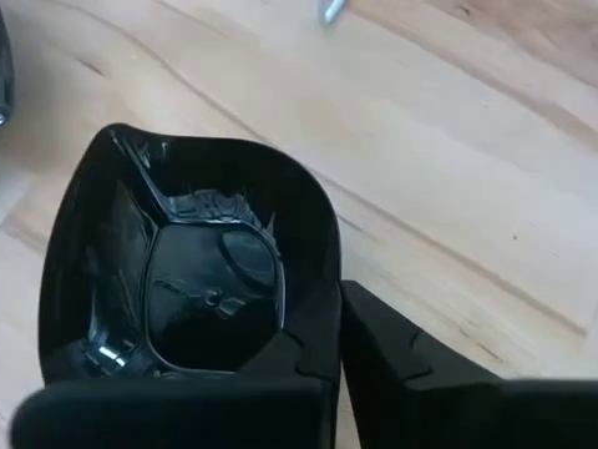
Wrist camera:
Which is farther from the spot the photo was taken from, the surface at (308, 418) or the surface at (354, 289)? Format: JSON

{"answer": "surface at (354, 289)"}

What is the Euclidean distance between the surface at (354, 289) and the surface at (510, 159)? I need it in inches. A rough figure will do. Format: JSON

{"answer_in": 3}

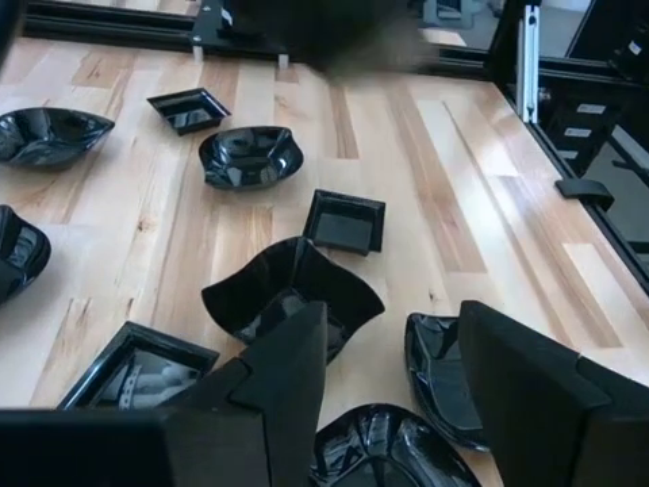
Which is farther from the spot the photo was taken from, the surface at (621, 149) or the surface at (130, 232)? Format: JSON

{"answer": "surface at (621, 149)"}

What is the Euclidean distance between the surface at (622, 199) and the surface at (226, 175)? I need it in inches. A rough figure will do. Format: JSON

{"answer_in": 79}

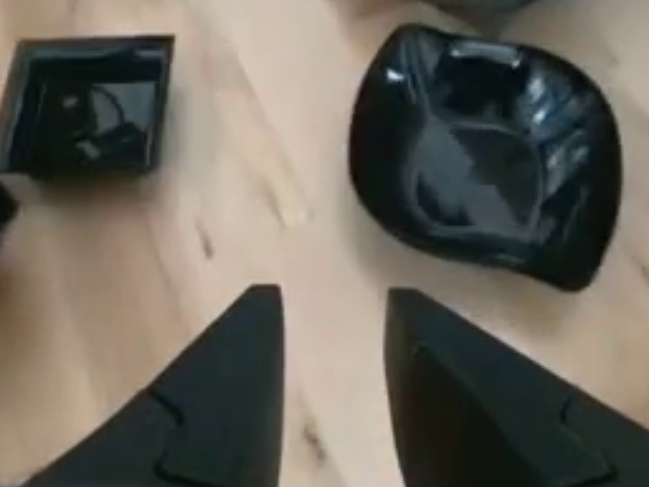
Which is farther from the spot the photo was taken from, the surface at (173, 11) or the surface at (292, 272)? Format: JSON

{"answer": "surface at (173, 11)"}

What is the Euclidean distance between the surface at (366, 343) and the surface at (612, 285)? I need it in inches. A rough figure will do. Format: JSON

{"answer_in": 3}

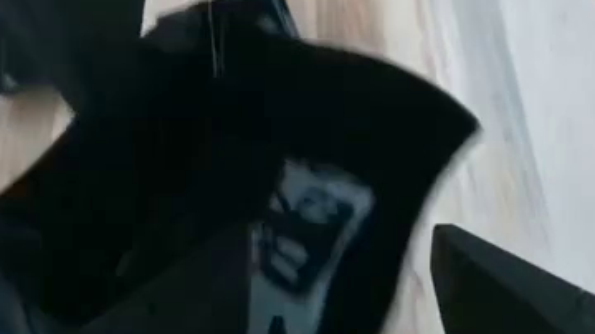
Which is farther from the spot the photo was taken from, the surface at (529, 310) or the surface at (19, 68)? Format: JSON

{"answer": "surface at (19, 68)"}

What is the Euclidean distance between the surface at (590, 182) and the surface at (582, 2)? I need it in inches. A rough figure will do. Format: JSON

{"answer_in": 4}

